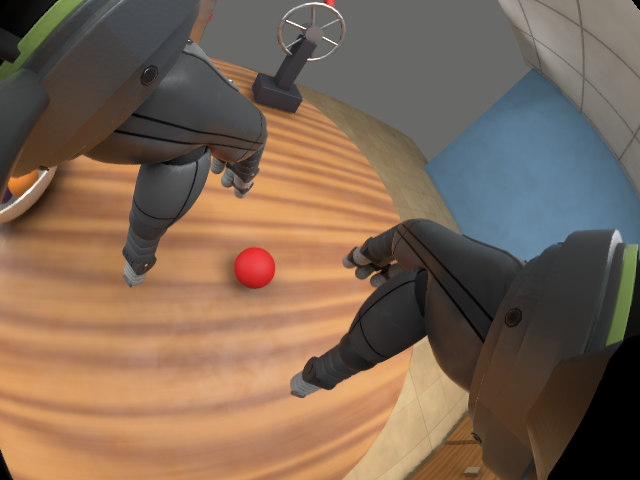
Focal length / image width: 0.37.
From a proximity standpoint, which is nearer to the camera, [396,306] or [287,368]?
[396,306]

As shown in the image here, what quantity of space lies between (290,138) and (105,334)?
0.52 metres

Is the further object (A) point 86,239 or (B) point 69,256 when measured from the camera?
(A) point 86,239

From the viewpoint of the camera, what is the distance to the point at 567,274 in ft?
0.08

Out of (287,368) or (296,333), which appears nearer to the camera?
(287,368)

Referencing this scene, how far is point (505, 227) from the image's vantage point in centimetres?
253.4

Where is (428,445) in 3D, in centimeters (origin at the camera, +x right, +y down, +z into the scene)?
(73.3, 138.9, 105.5)

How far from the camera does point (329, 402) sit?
0.26 metres

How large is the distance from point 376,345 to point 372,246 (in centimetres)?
7.3

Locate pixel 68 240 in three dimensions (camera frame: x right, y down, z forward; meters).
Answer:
(-0.311, 0.001, 0.174)

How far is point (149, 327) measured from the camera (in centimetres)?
20.0

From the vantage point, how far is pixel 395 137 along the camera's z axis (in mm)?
3651

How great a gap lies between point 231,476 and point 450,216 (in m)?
3.69

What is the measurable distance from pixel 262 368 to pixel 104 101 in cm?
28.8

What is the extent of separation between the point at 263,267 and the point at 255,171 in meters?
0.15

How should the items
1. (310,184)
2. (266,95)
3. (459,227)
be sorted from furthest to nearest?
(459,227) > (266,95) > (310,184)

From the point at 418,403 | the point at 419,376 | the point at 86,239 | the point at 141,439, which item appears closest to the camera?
the point at 141,439

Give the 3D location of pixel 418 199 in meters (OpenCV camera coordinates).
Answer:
(1.214, -0.499, 2.726)

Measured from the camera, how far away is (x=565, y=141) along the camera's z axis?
5.488ft

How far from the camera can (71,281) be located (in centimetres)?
16.1

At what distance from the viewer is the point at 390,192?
2.37m

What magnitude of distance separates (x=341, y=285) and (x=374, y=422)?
229 millimetres

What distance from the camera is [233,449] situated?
6.89 inches
